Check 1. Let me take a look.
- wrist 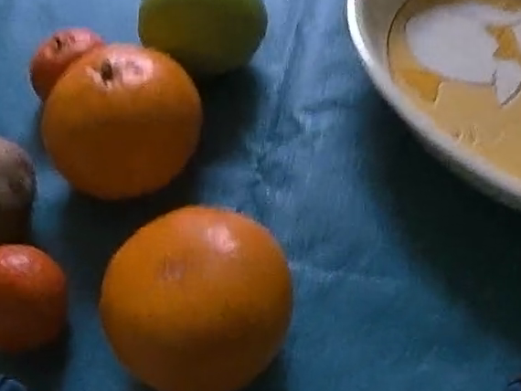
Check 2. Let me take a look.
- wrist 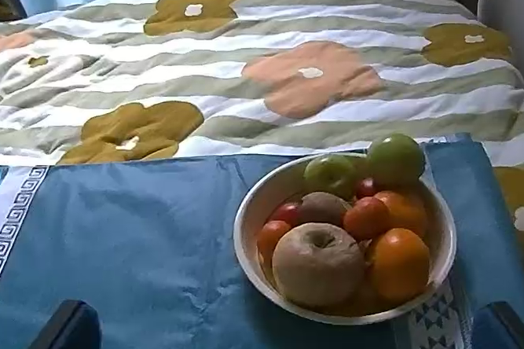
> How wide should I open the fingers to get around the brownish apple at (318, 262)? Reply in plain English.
Roughly 7.3 cm.
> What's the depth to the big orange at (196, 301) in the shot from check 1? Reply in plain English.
Depth: 14.6 cm.
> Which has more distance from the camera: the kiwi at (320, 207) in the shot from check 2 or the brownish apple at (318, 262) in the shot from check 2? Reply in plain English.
The kiwi sits farther back.
